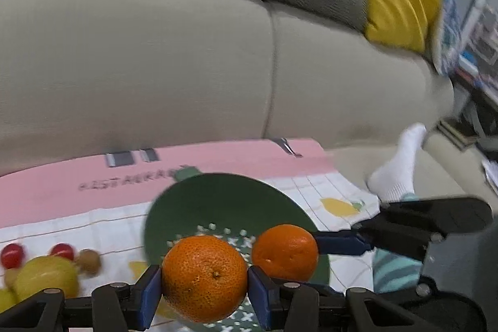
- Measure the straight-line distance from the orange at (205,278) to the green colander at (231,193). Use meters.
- 0.244 metres
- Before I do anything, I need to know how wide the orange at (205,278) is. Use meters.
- 0.038 metres
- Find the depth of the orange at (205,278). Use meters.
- 0.125 metres
